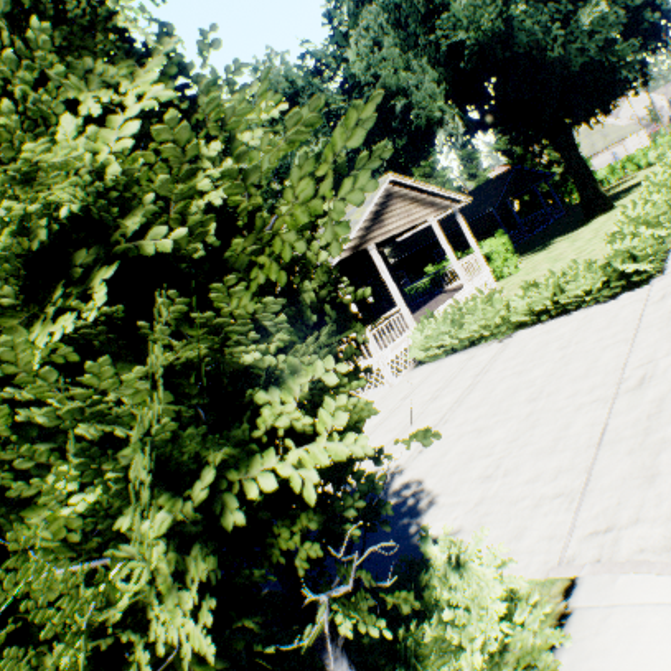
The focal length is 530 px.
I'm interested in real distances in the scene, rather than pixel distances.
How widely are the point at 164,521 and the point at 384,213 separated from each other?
18.6m

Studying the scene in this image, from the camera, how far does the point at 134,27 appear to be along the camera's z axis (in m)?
2.97

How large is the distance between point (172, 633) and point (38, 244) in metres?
1.79

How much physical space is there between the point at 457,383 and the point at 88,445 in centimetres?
1250

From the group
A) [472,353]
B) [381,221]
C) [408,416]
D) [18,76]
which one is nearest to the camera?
[18,76]

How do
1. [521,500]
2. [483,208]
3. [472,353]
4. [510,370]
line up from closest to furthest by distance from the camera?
[521,500] < [510,370] < [472,353] < [483,208]

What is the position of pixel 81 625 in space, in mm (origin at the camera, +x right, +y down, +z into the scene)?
(-1096, 1248, 2688)

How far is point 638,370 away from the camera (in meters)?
8.77

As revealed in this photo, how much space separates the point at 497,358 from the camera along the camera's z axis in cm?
1410

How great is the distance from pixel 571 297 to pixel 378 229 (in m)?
7.88

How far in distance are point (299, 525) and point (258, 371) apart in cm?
85

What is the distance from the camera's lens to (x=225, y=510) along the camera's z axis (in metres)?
2.65

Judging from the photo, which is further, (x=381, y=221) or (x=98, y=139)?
(x=381, y=221)

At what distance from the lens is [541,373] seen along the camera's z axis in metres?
11.2

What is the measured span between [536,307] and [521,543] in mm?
9630

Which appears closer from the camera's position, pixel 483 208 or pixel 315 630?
pixel 315 630

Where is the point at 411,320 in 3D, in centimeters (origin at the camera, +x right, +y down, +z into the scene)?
(284, -63, 1918)

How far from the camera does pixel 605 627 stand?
184 inches

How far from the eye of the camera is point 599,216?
30.3m

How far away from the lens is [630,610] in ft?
15.3

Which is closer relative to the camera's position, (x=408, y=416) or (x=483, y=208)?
(x=408, y=416)

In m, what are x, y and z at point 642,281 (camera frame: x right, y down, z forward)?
(8.25, -1.47, 13.30)

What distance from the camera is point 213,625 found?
3.04m
